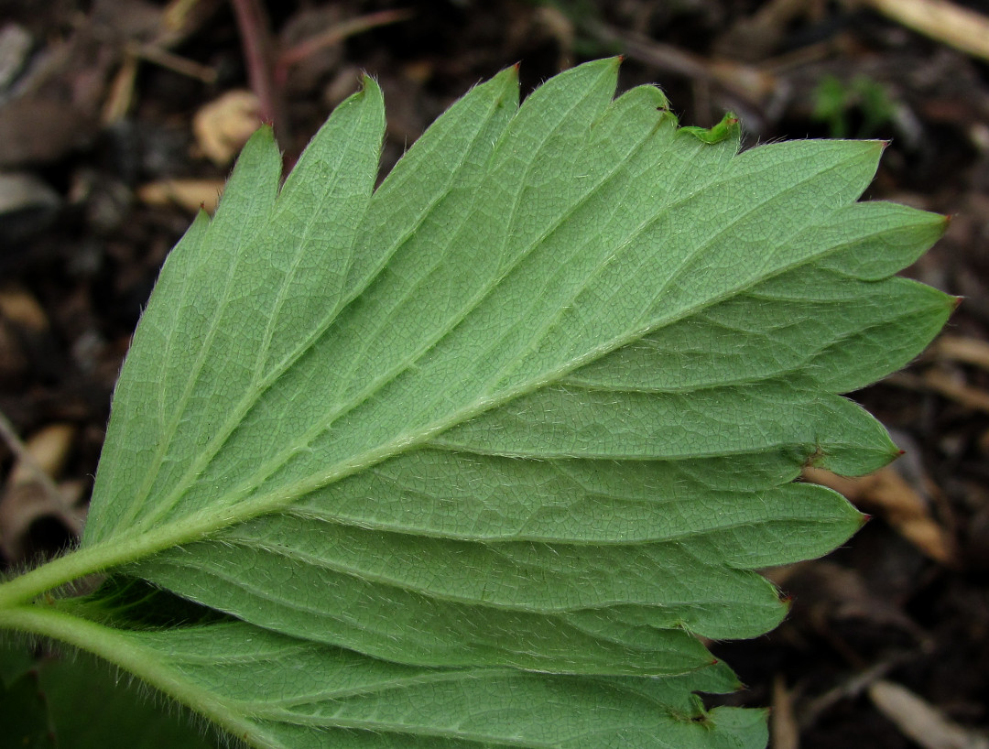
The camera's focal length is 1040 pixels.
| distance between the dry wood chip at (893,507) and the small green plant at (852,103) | 0.046 metres |
